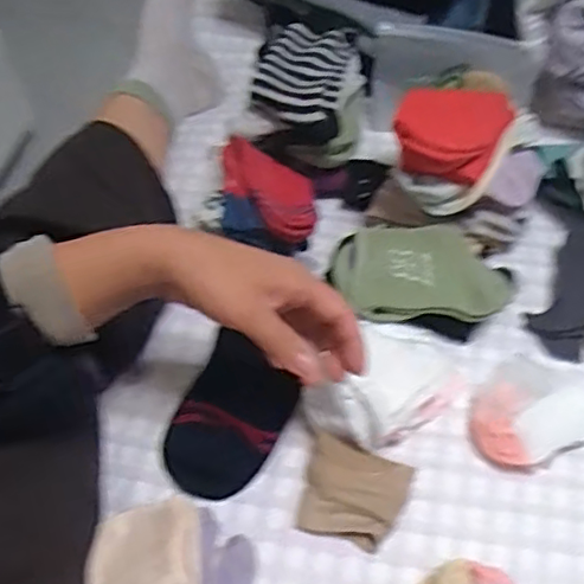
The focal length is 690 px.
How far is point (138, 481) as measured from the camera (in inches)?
21.09

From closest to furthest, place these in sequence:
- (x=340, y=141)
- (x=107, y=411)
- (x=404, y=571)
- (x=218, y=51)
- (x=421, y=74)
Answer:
(x=404, y=571) → (x=107, y=411) → (x=340, y=141) → (x=421, y=74) → (x=218, y=51)

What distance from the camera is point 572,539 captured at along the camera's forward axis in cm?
50.5

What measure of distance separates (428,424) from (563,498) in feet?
0.37

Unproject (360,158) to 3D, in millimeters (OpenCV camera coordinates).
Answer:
(73, -141, 714)

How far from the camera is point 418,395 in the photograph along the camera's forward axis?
1.698 feet

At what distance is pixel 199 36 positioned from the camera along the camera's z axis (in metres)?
0.85

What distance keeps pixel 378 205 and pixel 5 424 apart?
0.37 meters

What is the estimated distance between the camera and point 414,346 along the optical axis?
0.54 metres

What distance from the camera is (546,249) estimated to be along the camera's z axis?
654 mm

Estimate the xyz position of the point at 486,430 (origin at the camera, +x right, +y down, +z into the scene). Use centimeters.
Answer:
(15.0, 10.5, 52.9)

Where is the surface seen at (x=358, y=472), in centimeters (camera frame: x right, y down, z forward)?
(4.9, 13.0, 51.0)

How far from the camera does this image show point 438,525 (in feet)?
1.69

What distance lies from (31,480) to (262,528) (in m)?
0.17

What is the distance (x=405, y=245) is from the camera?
59.3 centimetres

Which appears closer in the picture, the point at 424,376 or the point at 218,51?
the point at 424,376

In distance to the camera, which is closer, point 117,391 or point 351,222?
point 117,391

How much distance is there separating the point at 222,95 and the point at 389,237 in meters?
0.34

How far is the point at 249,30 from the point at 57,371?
551 mm

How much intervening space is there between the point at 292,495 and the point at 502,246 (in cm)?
30.2

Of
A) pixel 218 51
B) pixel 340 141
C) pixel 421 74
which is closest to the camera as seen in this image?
pixel 340 141

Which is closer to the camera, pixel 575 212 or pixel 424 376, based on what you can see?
pixel 424 376

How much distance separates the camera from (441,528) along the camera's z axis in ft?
1.68
